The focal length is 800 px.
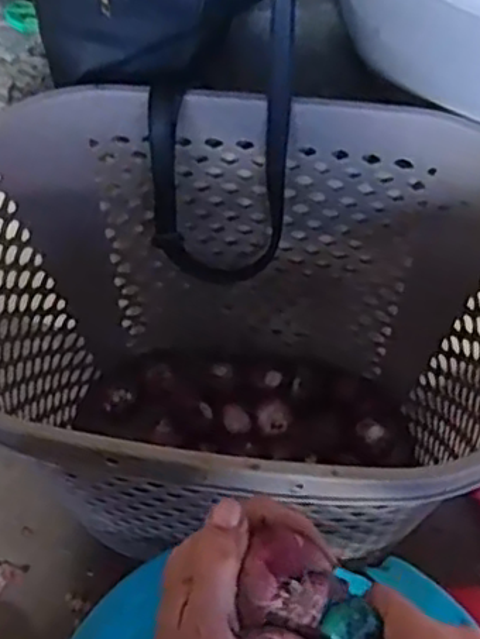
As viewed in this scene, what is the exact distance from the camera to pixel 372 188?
70.4 cm

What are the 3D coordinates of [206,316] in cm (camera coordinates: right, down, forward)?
(-3.9, -0.2, 92.6)

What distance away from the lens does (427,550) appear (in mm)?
895

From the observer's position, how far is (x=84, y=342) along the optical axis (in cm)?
86.3

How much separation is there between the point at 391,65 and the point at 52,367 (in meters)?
0.431

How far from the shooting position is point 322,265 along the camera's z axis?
0.808m

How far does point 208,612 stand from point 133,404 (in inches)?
22.61

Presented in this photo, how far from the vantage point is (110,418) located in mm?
892

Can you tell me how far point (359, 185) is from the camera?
2.313ft

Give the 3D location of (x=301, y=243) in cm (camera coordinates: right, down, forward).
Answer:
(5.9, -7.3, 78.7)

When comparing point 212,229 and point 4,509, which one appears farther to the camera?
point 4,509

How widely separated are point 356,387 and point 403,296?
16.1 centimetres

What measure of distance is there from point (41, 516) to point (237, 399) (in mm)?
254

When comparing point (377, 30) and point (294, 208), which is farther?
point (294, 208)

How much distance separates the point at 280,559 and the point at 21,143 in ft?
1.415

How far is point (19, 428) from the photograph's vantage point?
0.507m

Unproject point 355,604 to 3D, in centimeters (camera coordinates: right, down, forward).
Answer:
(5.0, 12.5, 34.7)

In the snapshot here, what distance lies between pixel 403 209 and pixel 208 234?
0.635 ft

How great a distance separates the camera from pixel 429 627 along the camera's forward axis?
332 mm

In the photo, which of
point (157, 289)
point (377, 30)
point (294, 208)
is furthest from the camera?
point (157, 289)

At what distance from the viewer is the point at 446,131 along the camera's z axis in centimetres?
63.5

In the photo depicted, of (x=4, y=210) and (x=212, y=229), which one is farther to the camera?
(x=212, y=229)

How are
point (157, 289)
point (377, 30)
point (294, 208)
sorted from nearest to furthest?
1. point (377, 30)
2. point (294, 208)
3. point (157, 289)
